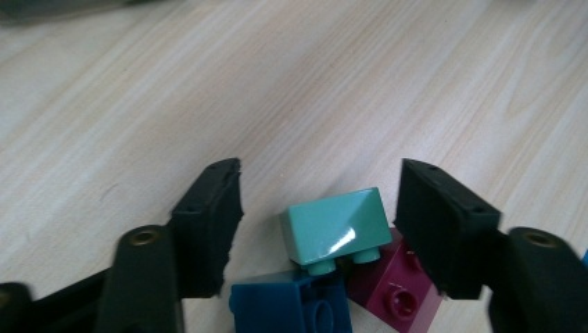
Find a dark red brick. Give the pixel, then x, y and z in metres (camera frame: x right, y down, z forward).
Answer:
(395, 294), at (0.033, 0.041, 0.096)

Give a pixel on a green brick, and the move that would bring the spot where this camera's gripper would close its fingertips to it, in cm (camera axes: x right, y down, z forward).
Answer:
[336, 225], offset (0.4, 1.2, -1.6)

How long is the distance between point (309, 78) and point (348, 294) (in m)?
0.096

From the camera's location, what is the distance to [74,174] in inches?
4.75

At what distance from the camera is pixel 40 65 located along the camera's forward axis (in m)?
0.128

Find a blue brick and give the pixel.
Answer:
[289,305]

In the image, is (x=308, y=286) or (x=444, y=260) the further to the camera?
(x=308, y=286)

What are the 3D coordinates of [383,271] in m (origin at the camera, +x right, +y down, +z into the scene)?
(0.030, 0.034, 0.099)

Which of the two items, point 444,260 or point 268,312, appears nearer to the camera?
point 444,260

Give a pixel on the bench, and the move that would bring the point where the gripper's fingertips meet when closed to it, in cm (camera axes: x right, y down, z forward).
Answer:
(347, 83), offset (1.6, -4.7, 3.2)

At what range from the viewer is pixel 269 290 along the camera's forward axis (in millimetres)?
98

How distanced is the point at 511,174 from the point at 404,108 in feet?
0.200

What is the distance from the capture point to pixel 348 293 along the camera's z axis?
11.3 centimetres

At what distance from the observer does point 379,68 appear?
150mm

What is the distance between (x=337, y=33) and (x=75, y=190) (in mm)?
137

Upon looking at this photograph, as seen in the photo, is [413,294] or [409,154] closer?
[413,294]

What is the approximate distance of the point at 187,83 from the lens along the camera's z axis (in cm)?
13.5

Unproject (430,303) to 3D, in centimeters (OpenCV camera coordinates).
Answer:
(4.6, 4.6, 10.1)

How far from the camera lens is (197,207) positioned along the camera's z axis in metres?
0.070

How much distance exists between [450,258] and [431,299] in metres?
0.039

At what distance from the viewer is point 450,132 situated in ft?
0.480
